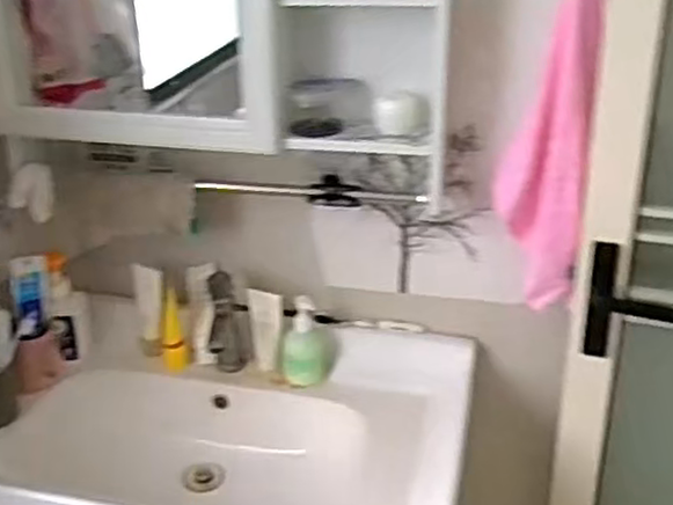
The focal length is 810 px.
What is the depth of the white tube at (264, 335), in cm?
137.0
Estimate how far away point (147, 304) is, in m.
1.391
